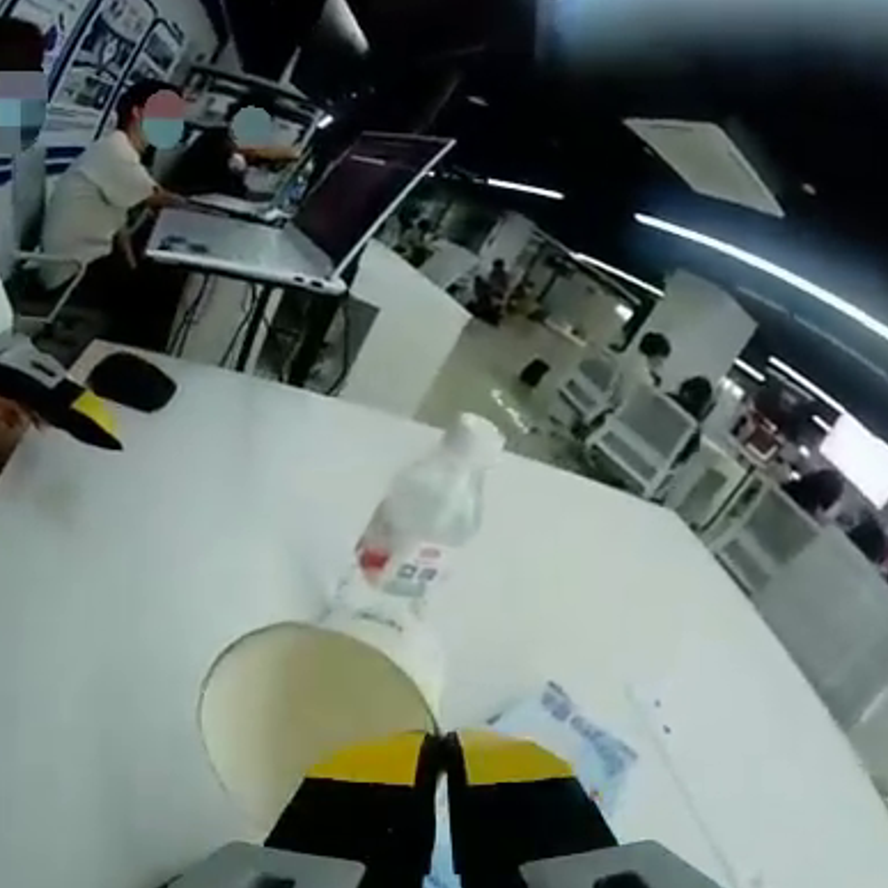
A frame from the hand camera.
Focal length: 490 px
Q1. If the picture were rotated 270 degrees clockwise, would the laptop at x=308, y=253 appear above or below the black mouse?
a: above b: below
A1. a

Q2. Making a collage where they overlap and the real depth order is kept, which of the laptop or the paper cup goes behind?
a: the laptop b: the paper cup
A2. a

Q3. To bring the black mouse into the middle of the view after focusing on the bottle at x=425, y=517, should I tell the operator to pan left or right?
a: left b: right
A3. a

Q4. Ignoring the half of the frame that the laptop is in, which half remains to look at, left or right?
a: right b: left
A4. a

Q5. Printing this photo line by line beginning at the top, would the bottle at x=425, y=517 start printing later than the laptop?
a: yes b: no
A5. a

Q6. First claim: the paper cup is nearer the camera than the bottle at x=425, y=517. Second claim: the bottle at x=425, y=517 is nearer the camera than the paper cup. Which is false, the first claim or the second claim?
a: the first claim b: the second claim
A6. b

